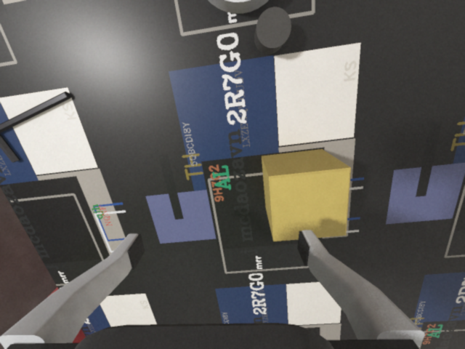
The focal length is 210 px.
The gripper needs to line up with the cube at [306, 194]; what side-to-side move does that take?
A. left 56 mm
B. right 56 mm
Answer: B. right 56 mm
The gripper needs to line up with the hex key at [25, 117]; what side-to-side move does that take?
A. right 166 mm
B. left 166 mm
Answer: B. left 166 mm
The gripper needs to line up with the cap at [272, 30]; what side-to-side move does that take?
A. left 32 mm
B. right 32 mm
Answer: B. right 32 mm
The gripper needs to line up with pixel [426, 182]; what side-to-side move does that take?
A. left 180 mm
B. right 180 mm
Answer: B. right 180 mm
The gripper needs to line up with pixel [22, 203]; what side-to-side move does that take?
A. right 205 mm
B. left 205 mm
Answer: B. left 205 mm
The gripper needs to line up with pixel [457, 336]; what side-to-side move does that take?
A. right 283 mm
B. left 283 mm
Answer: A. right 283 mm
